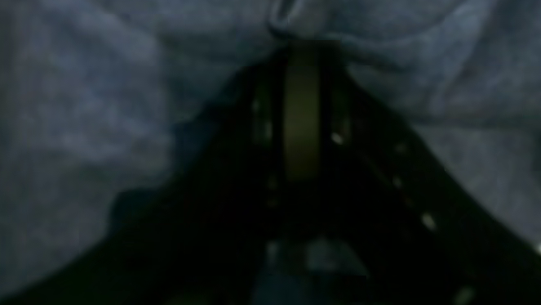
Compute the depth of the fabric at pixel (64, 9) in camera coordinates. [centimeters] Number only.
10.6
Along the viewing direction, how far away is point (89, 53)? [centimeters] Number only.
11.0
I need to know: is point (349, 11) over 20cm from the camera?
Nope.
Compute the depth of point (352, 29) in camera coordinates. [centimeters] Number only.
10.3
